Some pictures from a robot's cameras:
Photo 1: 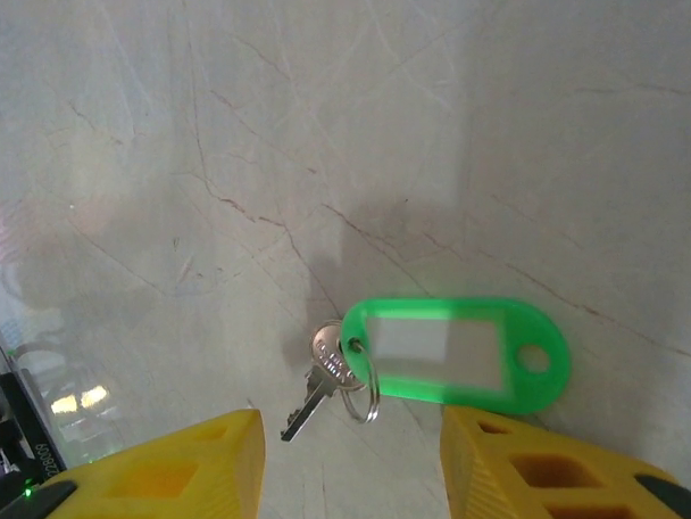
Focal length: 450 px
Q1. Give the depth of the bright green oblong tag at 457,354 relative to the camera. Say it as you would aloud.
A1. Four inches.

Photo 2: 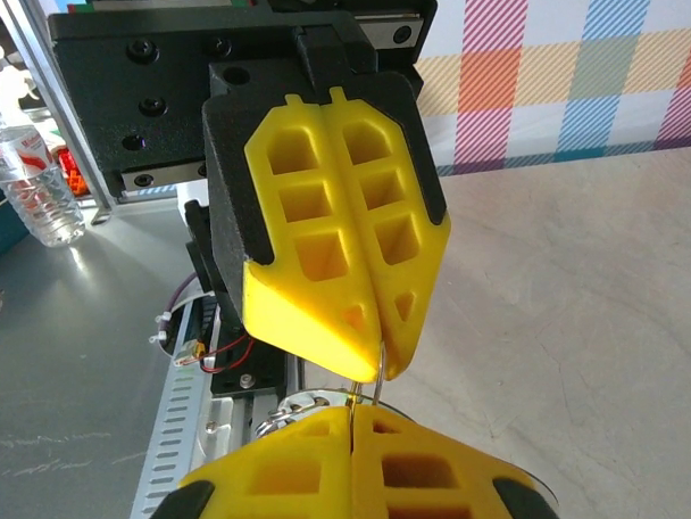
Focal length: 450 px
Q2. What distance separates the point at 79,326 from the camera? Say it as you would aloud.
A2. Twenty inches.

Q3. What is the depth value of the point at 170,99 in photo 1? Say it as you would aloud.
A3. Six inches.

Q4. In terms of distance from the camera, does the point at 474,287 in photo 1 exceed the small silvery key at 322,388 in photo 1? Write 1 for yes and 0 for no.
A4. 0

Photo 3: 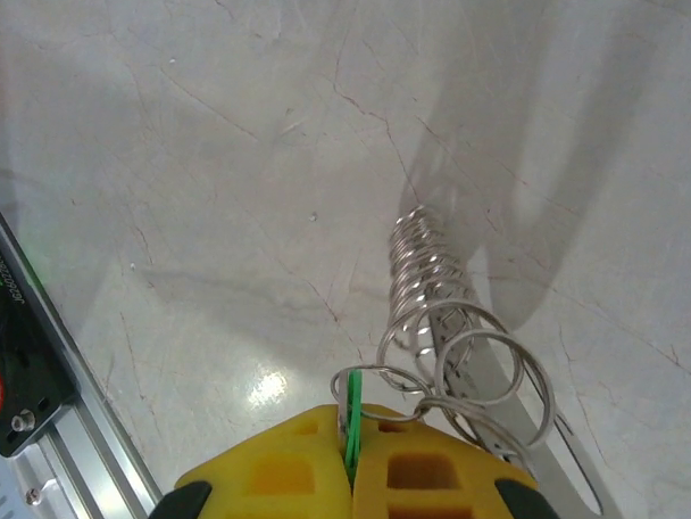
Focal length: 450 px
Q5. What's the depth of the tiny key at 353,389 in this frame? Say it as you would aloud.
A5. Three inches.

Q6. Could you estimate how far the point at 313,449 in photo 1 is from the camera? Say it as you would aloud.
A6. Five inches.

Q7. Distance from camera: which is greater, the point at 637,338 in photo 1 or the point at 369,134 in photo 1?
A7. The point at 369,134 in photo 1.

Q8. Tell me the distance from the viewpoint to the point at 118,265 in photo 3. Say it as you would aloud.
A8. Eleven inches.

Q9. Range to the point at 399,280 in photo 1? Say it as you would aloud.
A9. Four inches.

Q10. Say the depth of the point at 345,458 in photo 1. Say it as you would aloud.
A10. Five inches.

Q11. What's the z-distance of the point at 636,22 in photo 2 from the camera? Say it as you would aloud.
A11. Twenty-five inches.

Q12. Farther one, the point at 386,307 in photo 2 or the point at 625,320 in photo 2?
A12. The point at 625,320 in photo 2.

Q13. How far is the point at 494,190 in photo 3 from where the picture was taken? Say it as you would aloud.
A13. Eight inches.

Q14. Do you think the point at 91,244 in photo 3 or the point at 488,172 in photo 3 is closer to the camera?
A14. The point at 488,172 in photo 3.

